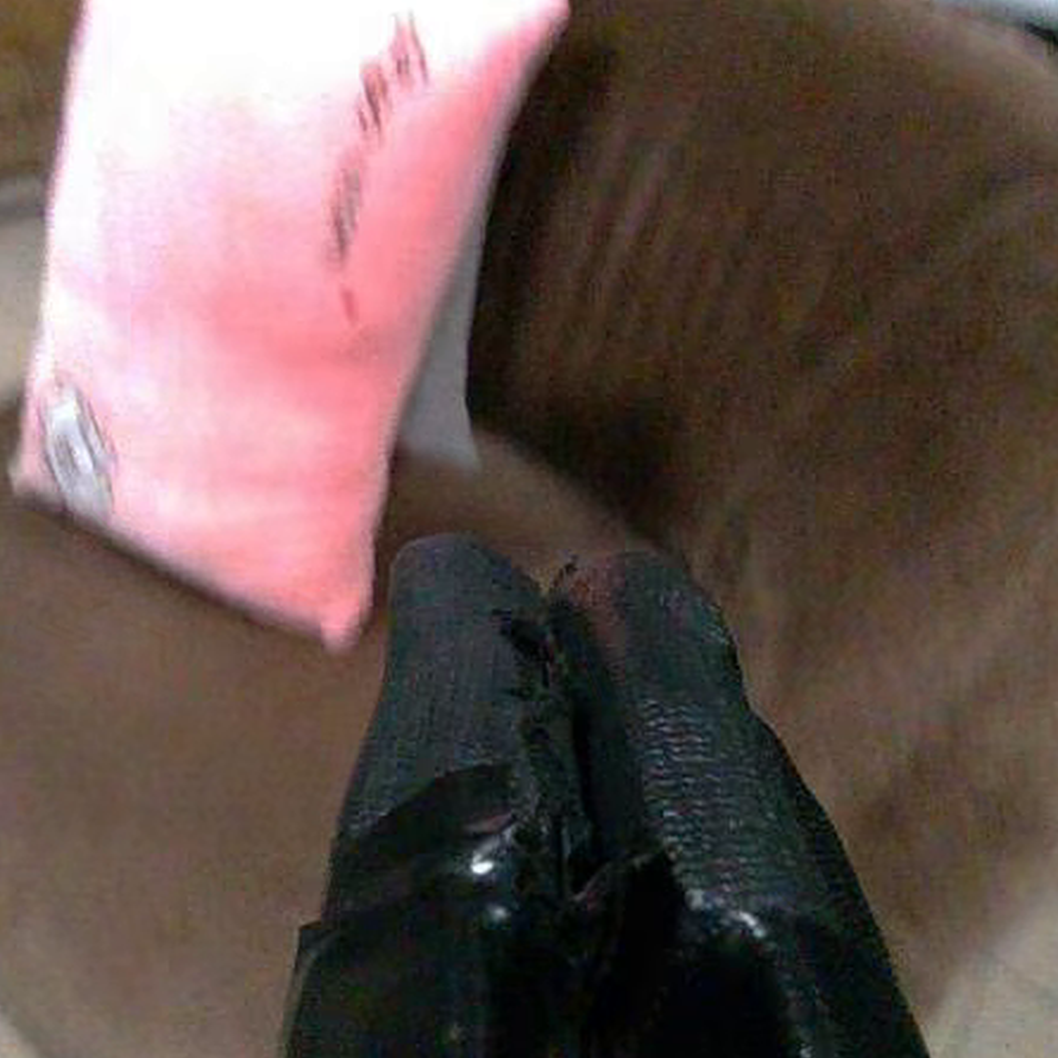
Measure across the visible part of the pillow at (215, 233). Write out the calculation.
Physical span ≈ 23.6 cm
Opposite edges: (55, 180), (436, 306)
Span in the image = √((436 - 55)² + (306 - 180)²) = 401 px
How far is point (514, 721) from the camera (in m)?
0.064
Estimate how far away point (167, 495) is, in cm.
56.2
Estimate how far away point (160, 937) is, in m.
0.471
